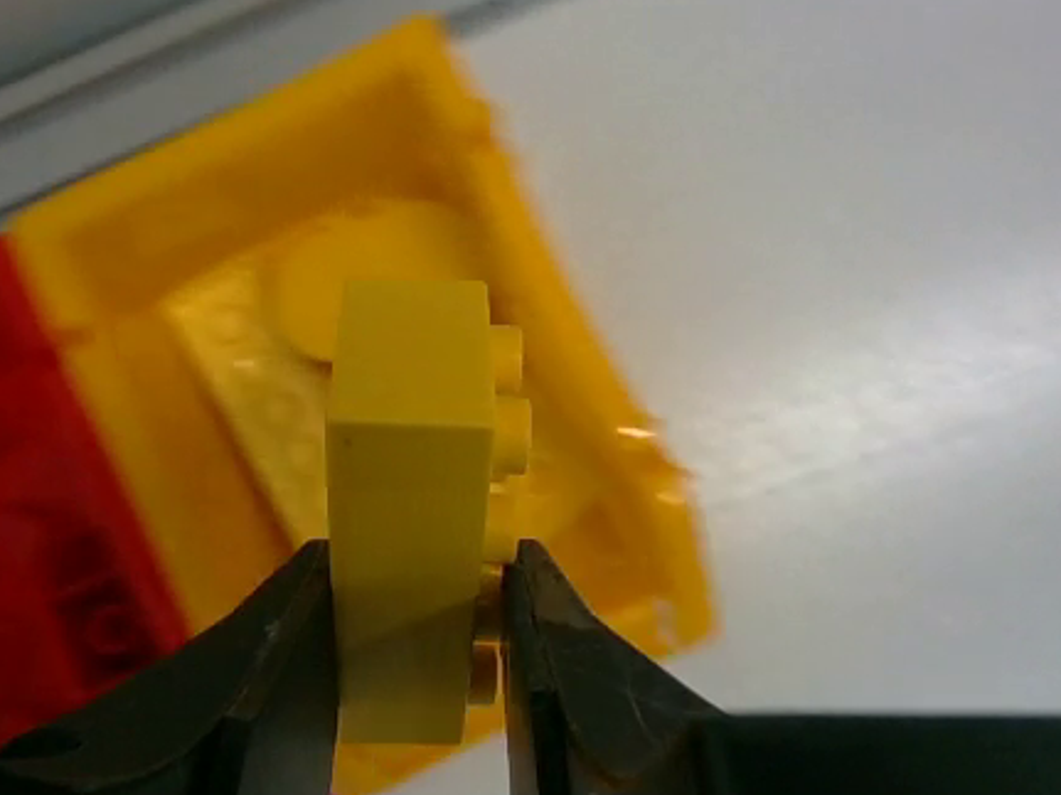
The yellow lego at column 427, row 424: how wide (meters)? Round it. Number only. 0.02
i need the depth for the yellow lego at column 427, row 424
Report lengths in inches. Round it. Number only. 4
